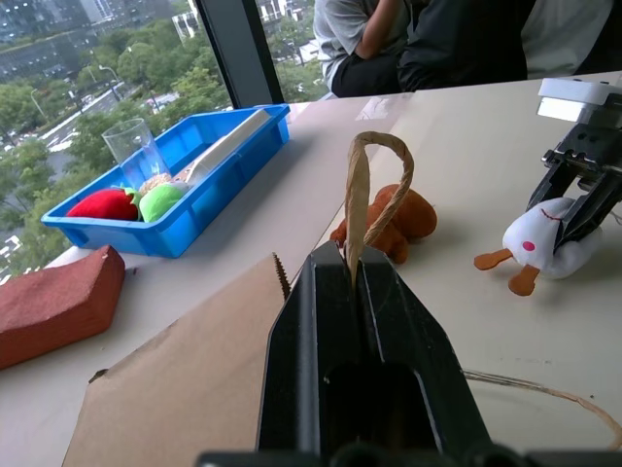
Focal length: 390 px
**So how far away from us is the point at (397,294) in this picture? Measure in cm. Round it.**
It's roughly 7 cm from the lens.

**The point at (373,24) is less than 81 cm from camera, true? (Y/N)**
N

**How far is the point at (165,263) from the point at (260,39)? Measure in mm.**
My estimate is 886 mm.

